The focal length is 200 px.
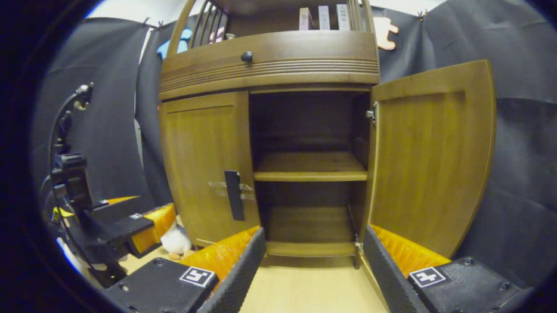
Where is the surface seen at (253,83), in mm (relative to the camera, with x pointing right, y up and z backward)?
(-59, 175, -382)

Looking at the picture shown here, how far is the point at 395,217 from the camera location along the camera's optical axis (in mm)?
272

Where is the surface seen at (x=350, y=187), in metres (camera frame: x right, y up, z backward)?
(0.279, -0.139, -0.694)

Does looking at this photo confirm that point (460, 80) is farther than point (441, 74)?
No

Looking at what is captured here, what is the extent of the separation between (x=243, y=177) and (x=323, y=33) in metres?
0.420

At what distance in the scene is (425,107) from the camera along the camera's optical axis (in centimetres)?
17.6

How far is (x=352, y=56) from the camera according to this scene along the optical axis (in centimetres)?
32.9

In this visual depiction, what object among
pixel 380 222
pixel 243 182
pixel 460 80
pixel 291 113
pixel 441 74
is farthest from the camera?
pixel 291 113

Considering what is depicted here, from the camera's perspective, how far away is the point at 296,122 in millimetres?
753

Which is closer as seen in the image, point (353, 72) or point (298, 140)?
point (353, 72)

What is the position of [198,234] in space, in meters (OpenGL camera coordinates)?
(-0.276, -0.285, -0.547)

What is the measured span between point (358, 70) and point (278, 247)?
595 mm

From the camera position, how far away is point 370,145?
378 millimetres

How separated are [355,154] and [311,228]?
0.338 m

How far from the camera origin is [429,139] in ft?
0.587

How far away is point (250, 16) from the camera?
0.687 m

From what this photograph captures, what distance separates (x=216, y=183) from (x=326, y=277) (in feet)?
1.507

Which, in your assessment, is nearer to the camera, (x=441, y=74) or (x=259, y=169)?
(x=441, y=74)

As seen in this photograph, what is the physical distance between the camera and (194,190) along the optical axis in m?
0.489

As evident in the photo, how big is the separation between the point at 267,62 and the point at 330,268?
0.691m

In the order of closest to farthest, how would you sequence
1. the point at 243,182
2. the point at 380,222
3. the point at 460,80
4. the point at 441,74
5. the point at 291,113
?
1. the point at 460,80
2. the point at 441,74
3. the point at 380,222
4. the point at 243,182
5. the point at 291,113

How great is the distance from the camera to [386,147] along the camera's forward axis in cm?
30.7

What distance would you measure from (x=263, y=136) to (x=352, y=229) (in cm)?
53.9
